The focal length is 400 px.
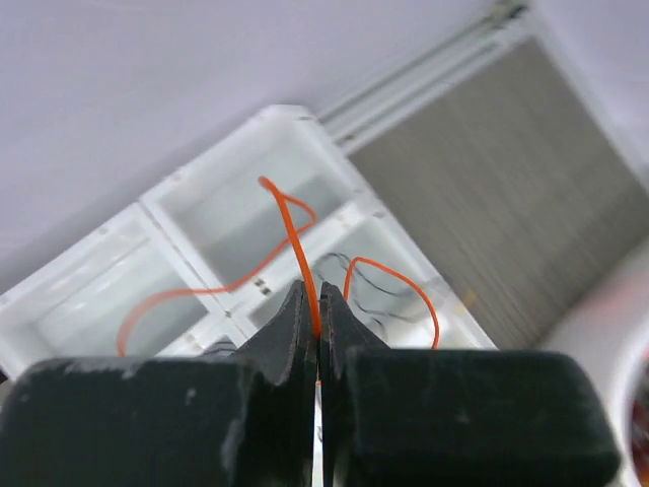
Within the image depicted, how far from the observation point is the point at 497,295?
1.447ft

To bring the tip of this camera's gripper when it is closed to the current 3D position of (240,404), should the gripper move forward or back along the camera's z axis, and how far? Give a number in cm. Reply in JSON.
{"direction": "back", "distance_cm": 11.4}

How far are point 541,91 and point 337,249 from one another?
1.065ft

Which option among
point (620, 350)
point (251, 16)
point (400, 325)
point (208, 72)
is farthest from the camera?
point (400, 325)

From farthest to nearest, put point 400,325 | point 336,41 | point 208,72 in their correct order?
point 400,325 → point 336,41 → point 208,72

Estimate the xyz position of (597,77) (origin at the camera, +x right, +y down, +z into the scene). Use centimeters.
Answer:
(33.5, -20.7, 48.4)

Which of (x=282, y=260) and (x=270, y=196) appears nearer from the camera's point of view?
(x=282, y=260)

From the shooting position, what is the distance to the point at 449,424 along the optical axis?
31mm

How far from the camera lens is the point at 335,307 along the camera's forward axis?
11.6 centimetres

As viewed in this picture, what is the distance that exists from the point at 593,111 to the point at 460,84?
176 mm

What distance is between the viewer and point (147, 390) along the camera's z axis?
0.107 feet

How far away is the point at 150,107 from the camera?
26.5 cm

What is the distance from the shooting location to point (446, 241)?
1.447 feet

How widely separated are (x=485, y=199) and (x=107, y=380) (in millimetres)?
471

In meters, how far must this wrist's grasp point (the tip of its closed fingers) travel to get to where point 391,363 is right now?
0.116

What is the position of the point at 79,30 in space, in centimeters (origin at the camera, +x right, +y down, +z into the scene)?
(-11.3, -9.9, 18.1)

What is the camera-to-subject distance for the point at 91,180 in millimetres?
302

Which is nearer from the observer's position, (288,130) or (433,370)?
(433,370)

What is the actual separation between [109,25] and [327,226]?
0.208 meters

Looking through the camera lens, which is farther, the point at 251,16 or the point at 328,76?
the point at 328,76

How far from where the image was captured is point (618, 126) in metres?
0.490

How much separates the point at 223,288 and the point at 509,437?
31.2 centimetres

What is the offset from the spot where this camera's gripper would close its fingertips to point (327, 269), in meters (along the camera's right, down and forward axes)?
(0.005, 0.006, 0.264)

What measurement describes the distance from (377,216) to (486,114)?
206 mm

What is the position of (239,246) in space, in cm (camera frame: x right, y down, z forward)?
(-8.7, 0.0, 40.6)

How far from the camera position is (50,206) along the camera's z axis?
0.300 m

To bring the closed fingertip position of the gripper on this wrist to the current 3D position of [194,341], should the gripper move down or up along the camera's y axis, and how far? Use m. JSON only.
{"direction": "down", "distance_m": 0.058}
